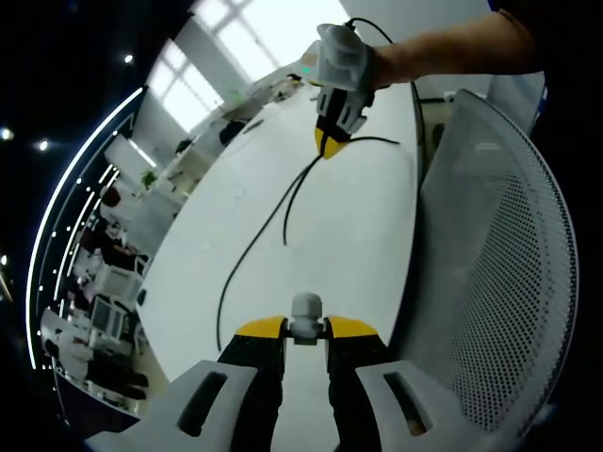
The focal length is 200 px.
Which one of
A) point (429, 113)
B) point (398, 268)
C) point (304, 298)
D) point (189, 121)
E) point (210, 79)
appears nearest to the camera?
point (304, 298)

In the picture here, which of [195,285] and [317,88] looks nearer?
[195,285]

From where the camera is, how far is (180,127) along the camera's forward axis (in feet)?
9.686

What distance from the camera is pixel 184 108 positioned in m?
2.596

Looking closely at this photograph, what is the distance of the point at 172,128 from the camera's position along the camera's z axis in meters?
2.985

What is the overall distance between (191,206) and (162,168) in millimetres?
4556

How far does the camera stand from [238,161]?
0.925m

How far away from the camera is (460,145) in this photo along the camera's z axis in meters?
0.184

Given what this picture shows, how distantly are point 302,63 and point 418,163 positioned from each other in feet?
1.205

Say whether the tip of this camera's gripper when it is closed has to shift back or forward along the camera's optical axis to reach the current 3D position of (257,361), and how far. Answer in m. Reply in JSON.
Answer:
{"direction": "back", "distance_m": 0.055}

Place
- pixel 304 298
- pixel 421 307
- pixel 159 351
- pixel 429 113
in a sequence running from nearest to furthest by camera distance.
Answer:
pixel 304 298
pixel 421 307
pixel 159 351
pixel 429 113

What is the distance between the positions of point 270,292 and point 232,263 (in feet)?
0.571

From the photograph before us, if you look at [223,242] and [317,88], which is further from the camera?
[317,88]

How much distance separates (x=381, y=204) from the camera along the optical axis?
38.5 centimetres

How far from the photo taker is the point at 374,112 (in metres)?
0.598

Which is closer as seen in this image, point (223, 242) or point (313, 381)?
point (313, 381)

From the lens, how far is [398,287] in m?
0.284

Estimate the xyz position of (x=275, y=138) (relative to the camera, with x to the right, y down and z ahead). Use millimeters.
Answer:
(-137, -415, 852)

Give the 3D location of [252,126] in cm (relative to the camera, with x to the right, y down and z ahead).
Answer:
(-35.9, -69.1, 119.4)

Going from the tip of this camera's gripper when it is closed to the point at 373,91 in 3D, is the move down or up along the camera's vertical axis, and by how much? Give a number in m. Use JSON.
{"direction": "up", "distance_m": 0.223}

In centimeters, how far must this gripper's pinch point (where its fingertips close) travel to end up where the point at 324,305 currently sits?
22.9

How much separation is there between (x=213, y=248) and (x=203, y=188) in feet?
1.792

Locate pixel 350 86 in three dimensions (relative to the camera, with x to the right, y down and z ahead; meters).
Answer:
(0.046, -0.147, 0.165)

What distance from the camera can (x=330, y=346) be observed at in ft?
0.258

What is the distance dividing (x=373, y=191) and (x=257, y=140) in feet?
2.593

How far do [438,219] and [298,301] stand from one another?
10.49 inches

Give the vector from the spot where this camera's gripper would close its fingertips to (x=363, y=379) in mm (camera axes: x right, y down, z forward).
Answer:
(15, -10, -67)
